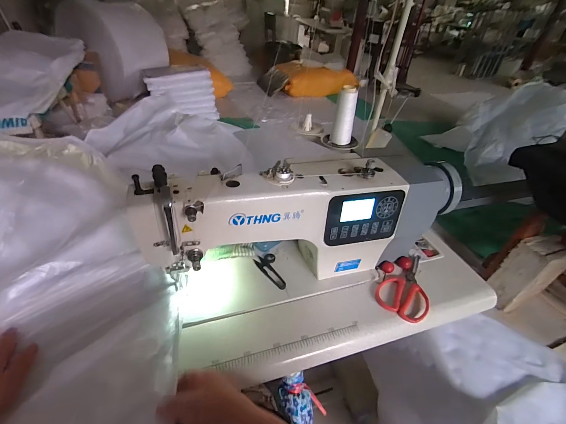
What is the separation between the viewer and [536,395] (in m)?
0.658

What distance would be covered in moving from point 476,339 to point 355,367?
491 millimetres

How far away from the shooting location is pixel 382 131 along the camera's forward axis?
2.707 ft

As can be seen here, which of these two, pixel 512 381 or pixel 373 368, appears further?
pixel 373 368

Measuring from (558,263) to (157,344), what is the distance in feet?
5.521

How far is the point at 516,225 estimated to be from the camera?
55.54 inches

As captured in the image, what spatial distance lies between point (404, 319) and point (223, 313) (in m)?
0.348

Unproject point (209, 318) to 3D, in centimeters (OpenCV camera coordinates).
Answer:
(-13.4, 19.5, 52.5)

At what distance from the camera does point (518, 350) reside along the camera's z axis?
756 millimetres

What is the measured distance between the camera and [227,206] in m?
0.425

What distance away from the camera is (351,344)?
20.47 inches

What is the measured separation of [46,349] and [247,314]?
322 mm

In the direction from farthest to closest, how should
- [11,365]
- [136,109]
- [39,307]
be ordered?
[136,109] → [39,307] → [11,365]

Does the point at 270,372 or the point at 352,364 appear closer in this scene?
the point at 270,372

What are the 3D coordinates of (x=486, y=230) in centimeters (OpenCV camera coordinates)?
(110.1, 9.7, 154.8)

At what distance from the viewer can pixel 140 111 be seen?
144.9cm

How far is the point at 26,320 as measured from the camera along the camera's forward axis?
48.2 centimetres

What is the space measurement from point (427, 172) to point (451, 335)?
50.0 centimetres

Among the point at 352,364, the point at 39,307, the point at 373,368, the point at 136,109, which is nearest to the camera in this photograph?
the point at 39,307

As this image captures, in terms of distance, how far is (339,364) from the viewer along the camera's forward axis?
1176 mm

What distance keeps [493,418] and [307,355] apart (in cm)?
46.0

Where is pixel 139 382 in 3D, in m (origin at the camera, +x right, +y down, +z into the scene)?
(-0.201, 0.238, 0.401)

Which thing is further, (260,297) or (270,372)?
(260,297)
